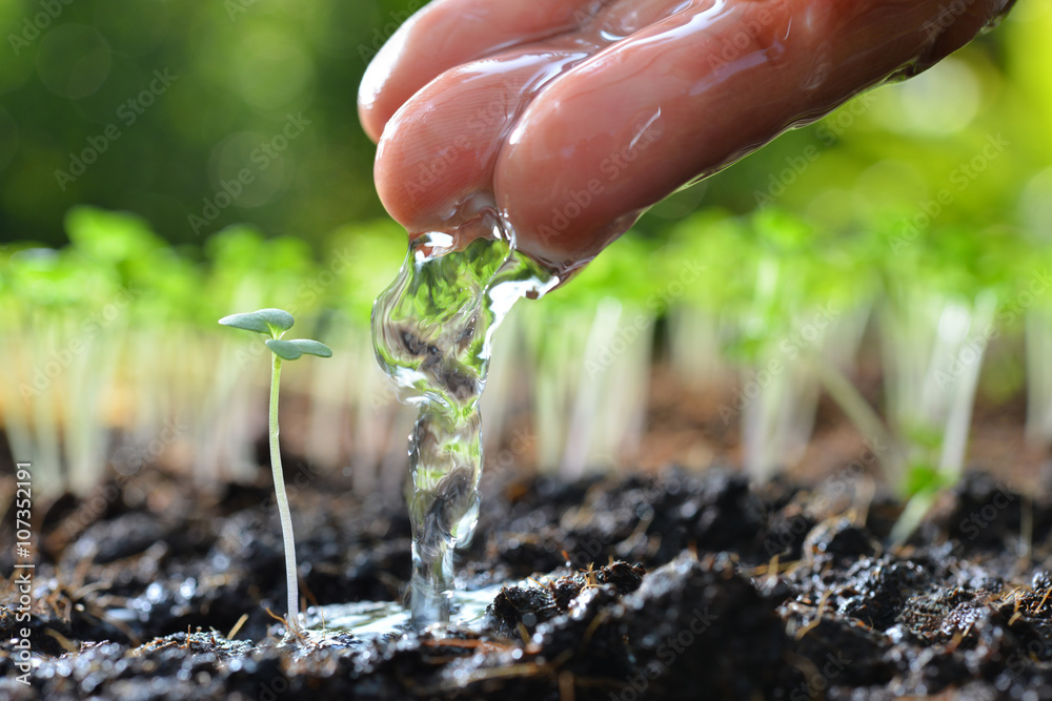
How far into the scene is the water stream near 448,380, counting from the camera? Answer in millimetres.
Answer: 132 millimetres
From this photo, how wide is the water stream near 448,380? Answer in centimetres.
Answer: 1.1 centimetres
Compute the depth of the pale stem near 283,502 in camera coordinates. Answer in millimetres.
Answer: 124 millimetres
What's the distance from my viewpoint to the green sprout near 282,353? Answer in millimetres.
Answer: 114 millimetres
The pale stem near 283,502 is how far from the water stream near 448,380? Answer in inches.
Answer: 0.9 inches
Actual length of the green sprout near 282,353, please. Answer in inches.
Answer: 1.4 inches
